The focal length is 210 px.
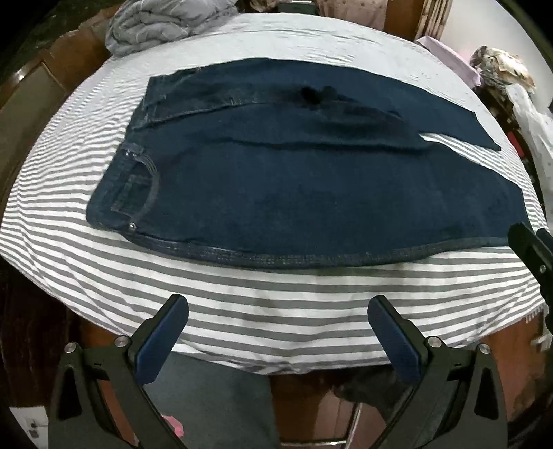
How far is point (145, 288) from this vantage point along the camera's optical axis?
0.207m

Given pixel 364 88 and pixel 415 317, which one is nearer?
pixel 415 317

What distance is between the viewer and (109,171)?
232mm

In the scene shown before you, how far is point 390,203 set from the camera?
235mm

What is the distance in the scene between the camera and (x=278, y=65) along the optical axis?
34.4 cm

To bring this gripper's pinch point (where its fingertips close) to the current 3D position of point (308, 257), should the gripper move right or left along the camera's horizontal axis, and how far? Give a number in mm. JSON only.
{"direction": "right", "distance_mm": 31}

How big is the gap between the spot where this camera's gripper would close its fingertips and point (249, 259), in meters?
0.081

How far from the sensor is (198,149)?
0.252 meters

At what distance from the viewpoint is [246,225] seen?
0.221m

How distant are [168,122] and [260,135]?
0.154 meters

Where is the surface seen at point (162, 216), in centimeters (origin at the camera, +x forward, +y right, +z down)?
(22.0, -13.1, -1.9)

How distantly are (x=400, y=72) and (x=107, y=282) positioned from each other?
0.840 meters

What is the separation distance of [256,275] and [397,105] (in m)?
0.412

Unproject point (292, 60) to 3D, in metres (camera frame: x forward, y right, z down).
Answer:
(0.359, 0.035, -0.385)

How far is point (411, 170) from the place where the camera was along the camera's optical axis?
0.256 meters

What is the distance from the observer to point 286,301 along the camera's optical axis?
21.2 cm

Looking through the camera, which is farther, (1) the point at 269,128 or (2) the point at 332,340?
(1) the point at 269,128

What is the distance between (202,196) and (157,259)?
9.1cm

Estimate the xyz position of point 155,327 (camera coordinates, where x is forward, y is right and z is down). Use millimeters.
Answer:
(75, -53, 41)

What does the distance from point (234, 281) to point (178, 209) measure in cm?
10.3

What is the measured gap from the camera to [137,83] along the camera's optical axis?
0.366m

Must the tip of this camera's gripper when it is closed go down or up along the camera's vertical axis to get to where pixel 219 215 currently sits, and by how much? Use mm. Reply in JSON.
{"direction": "up", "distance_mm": 54}

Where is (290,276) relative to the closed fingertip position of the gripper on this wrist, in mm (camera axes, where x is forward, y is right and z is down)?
(88, 14, 9)

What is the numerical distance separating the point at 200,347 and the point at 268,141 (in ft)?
0.852

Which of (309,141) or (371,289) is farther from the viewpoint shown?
(309,141)
